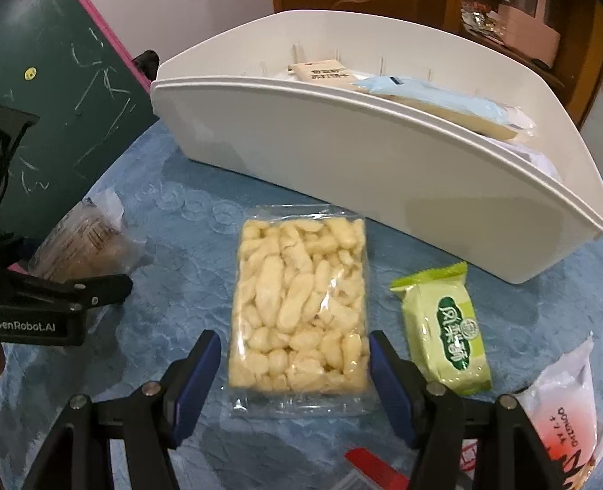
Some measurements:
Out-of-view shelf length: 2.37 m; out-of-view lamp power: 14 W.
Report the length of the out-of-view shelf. The out-of-view shelf is 2.37 m long.
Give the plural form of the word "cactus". The plural of "cactus" is "cacti" or "cactuses".
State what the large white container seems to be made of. It seems to be made of plastic.
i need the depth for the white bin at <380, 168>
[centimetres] 12.4
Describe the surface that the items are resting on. The items are on a blue, patterned surface that looks like a tablecloth.
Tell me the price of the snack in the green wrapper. Can't tell from the photo.
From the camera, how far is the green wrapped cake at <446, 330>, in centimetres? 11.2
